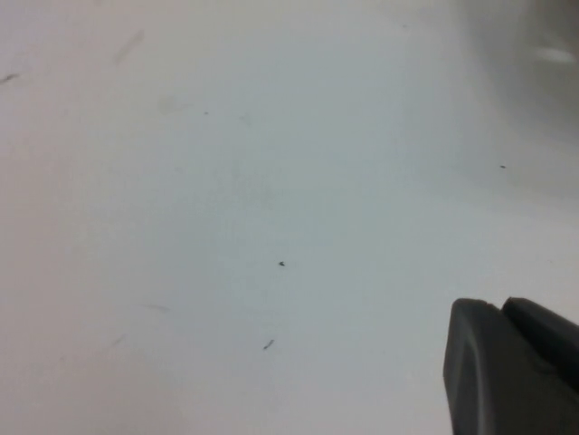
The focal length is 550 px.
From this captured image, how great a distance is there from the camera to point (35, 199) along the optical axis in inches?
12.35

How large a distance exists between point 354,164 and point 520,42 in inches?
9.92

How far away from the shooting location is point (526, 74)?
1.465 feet

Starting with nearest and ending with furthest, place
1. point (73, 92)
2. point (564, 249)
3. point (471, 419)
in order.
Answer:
point (471, 419) < point (564, 249) < point (73, 92)

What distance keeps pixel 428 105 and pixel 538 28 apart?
0.198m

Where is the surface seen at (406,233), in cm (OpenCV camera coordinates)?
(6.7, 0.2, 30.5)

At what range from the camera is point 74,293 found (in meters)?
0.267

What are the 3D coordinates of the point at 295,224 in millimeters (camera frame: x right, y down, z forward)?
(5, -3, 308)

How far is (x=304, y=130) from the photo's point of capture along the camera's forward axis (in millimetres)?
376

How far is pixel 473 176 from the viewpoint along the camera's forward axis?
34.6cm

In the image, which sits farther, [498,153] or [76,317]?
[498,153]

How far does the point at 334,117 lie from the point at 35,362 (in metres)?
0.248

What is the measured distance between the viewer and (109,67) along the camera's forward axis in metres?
0.425

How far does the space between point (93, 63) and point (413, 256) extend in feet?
0.963

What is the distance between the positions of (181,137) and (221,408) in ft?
0.645

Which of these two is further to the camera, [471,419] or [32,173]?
[32,173]

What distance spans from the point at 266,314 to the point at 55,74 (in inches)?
10.71

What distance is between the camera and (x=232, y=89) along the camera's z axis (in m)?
0.410

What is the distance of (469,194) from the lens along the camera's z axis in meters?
0.333

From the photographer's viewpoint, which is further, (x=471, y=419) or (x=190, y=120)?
(x=190, y=120)

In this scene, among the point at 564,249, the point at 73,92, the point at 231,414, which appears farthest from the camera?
the point at 73,92

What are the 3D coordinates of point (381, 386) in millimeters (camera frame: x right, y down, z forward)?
(41, 67, 237)

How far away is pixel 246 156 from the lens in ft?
1.154
